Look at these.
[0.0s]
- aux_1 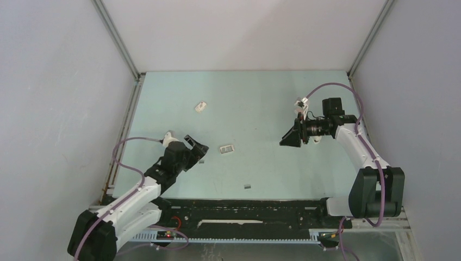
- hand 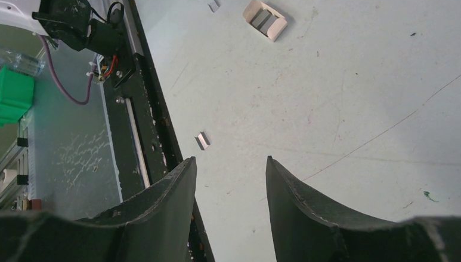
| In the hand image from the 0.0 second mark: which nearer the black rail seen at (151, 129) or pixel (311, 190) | Pixel (311, 190) |
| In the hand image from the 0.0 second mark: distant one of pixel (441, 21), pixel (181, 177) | Pixel (441, 21) |
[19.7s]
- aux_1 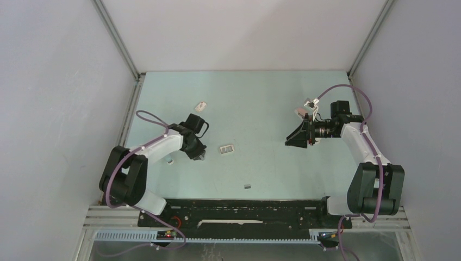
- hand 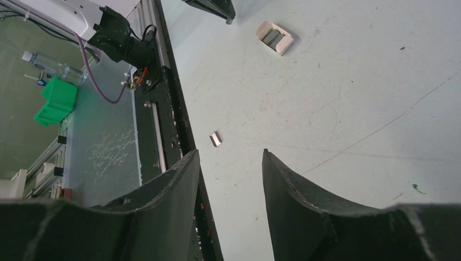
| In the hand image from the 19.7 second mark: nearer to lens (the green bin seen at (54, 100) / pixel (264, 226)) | Pixel (264, 226) |
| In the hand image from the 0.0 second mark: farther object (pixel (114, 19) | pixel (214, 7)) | Pixel (114, 19) |
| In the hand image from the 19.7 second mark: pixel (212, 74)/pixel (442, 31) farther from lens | Pixel (212, 74) |
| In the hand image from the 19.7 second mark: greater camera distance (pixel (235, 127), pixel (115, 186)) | Pixel (115, 186) |
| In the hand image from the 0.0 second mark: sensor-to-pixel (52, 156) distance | 651 mm |
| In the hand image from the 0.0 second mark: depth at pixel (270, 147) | 320 mm |
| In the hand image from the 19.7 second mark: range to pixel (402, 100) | 254 mm |
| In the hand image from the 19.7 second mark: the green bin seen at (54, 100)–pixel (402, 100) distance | 976 mm |
